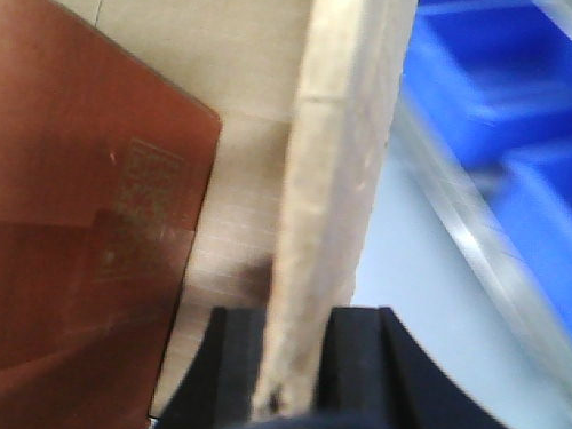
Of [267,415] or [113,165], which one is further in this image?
[113,165]

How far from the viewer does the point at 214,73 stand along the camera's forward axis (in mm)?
278

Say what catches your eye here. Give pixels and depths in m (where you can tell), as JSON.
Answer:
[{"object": "red-brown sheet", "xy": [62, 248], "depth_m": 0.148}, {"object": "carton", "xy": [352, 133]}]

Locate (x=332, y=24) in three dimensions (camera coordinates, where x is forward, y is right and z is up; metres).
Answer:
(0.081, 0.007, 0.027)

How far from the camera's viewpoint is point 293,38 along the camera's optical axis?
0.285m

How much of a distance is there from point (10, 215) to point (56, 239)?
0.016 meters

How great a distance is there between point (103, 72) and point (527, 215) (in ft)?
3.292

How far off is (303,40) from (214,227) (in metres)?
0.107

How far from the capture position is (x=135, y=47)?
0.923 ft

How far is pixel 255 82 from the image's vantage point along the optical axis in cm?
28.4

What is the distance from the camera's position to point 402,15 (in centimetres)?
14.9

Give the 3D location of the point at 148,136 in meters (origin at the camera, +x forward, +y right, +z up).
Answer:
(0.154, -0.037, 0.021)

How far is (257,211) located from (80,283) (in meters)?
0.122

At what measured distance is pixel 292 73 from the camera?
0.285 metres

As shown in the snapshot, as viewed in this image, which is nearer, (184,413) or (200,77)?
(184,413)

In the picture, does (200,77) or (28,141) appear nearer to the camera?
(28,141)

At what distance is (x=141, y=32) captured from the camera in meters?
0.291

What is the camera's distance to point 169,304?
195mm
